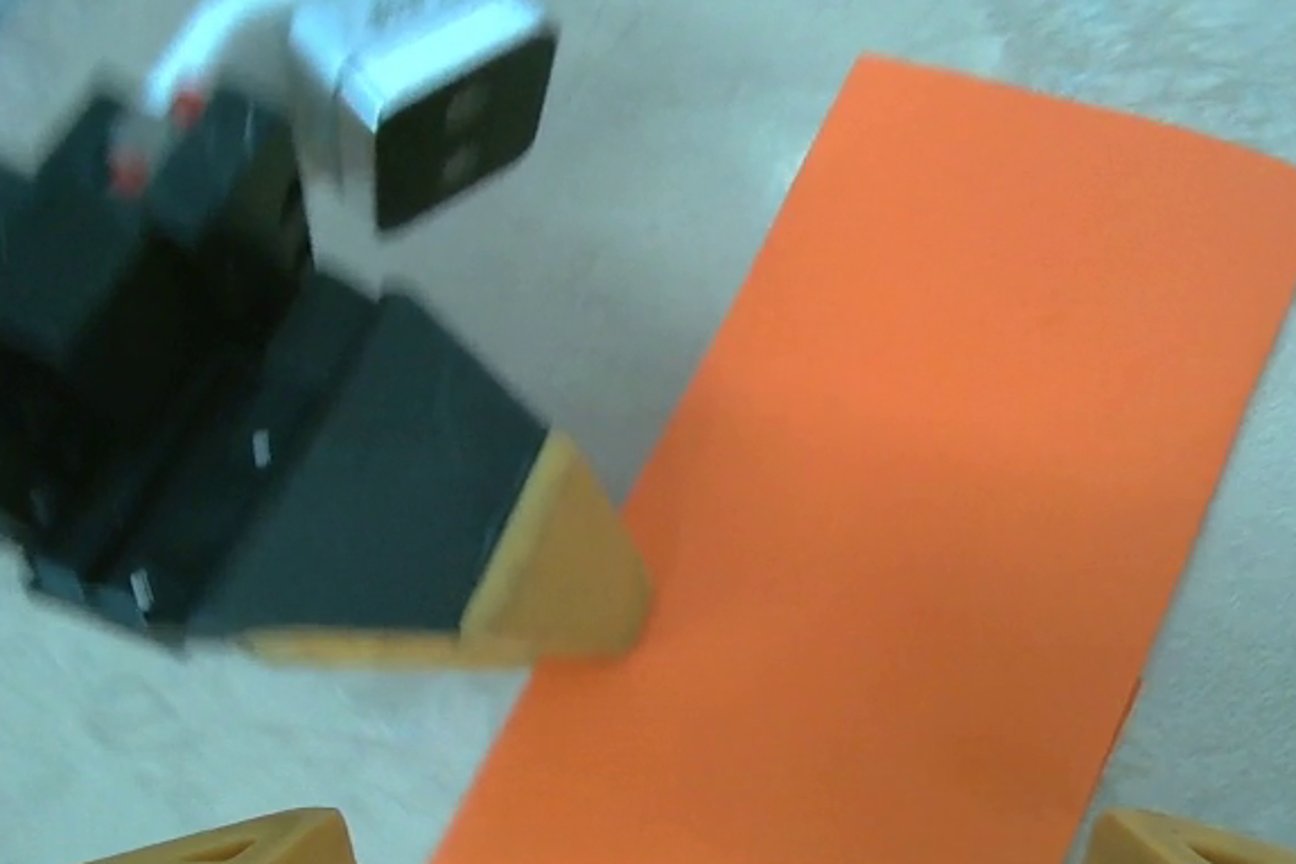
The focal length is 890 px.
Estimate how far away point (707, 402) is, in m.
0.212
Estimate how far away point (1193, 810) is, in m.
0.150
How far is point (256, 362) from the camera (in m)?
0.135
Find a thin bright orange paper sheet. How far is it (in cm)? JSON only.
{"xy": [764, 842], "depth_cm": 17.6}
